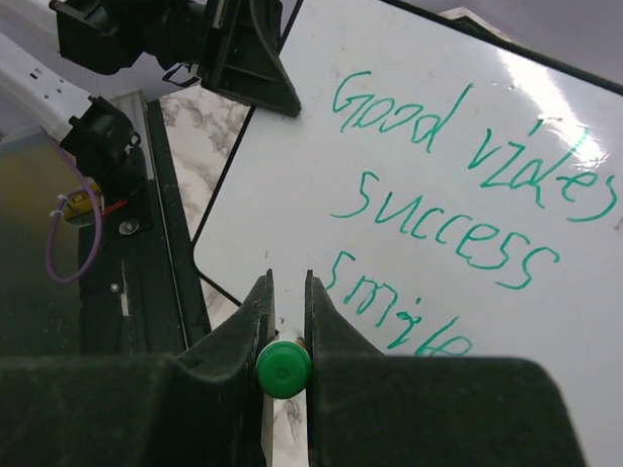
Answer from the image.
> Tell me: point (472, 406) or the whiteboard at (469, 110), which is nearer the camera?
point (472, 406)
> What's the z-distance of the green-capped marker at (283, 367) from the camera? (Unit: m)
about 0.076m
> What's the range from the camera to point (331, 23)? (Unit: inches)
about 12.8in
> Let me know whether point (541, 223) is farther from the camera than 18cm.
yep
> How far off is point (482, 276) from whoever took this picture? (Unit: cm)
about 28.9cm
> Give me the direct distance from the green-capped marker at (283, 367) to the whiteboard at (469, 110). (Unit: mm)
about 267mm
